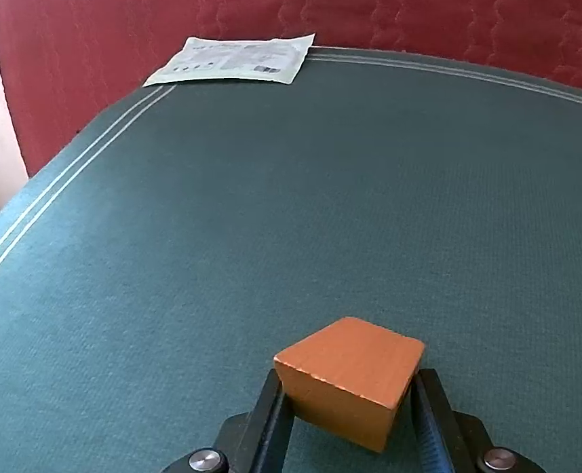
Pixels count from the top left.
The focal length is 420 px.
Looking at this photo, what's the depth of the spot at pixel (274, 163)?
24.3 centimetres.
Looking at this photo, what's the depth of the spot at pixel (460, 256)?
17.8 centimetres.
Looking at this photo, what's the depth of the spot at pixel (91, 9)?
45.5 centimetres.
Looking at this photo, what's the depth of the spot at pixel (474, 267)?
17.3 centimetres.
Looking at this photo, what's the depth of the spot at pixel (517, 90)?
31.2 centimetres.
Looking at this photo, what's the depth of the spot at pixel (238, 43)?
40.1 centimetres.
